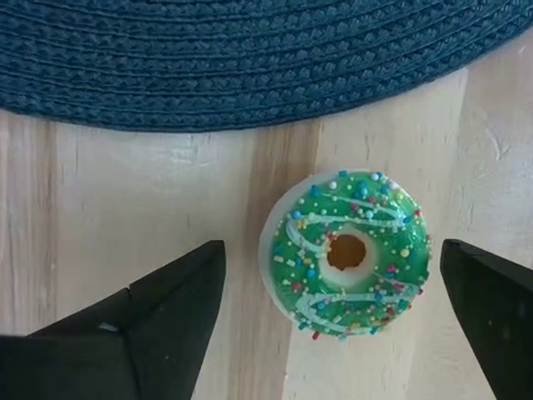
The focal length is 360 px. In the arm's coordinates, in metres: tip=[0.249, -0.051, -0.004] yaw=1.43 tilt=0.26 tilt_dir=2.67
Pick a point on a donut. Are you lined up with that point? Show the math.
Donut: at (345, 249)
Spot straight below the gripper: (342, 260)
Error right in the picture ≈ 0.000 m
Error up in the picture ≈ 0.004 m
Picture right, in the arm's axes = (cos(yaw), sin(yaw)) = (cos(1.43), sin(1.43)) = (0.140, 0.990)
Picture up, in the arm's axes = (-sin(yaw), cos(yaw)) = (-0.990, 0.140)
Move = error right · picture right + error up · picture up = 0.000 · (0.140, 0.990) + 0.004 · (-0.990, 0.140) = (-0.004, 0.001) m
New position = tip + move = (0.249, -0.051) + (-0.004, 0.001) = (0.245, -0.050) m
Length of the move = √((-0.004)² + 0.001²) = 0.004 m
Lined up (within 0.02 m)? 0.004 < 0.02, so yes
